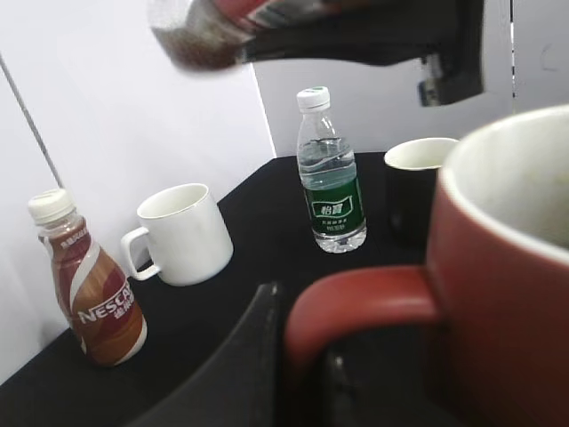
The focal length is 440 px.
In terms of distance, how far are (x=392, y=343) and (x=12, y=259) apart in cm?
35.2

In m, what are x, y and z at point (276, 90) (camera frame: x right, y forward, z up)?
(-0.014, 0.796, 0.197)

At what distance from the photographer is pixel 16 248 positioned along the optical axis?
16.49 inches

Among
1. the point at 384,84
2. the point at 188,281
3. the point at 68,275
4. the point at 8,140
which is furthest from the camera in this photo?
the point at 384,84

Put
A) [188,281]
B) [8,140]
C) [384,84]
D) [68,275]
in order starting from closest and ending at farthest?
1. [68,275]
2. [8,140]
3. [188,281]
4. [384,84]

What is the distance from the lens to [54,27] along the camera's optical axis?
458mm

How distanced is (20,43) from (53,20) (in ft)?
0.162

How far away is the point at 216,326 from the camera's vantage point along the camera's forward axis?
40.3cm

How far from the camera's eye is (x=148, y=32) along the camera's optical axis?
0.569 meters

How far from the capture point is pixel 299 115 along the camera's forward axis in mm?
795

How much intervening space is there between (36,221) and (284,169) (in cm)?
45.9

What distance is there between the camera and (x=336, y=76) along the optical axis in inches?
29.10

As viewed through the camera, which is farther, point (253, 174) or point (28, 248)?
point (253, 174)

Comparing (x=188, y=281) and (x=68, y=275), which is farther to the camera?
(x=188, y=281)

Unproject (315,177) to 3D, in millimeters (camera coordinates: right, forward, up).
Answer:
(32, 460, 22)

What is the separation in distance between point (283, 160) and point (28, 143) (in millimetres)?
447

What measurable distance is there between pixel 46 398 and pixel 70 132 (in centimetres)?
25.9

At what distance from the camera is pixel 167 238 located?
0.461 metres

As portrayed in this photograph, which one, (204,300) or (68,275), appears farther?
(204,300)

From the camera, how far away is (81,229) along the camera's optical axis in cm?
36.6

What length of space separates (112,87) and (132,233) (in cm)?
18.3

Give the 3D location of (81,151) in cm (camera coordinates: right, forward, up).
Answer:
(-22.2, 48.2, 5.1)

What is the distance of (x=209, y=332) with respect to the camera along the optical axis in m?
0.399
